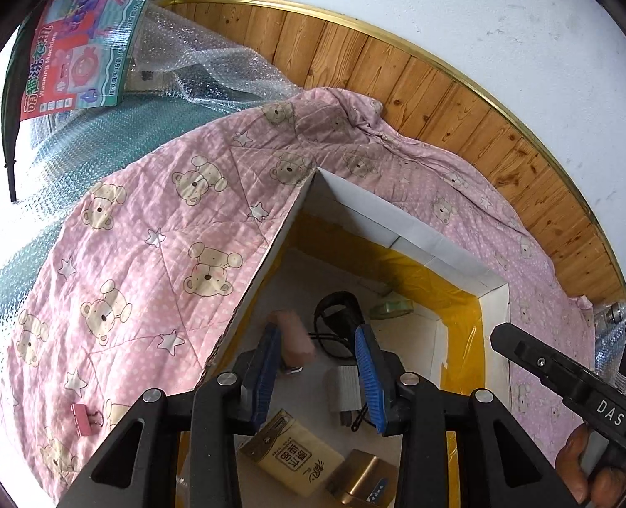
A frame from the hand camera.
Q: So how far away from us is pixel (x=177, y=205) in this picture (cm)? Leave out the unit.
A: 27
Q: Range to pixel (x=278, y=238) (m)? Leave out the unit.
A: 0.16
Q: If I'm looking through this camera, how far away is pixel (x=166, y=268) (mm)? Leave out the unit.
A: 230
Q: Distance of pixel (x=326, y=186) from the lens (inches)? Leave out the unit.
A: 8
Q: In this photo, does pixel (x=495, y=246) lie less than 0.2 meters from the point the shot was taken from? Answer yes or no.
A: no
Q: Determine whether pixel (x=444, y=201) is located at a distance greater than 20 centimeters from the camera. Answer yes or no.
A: yes
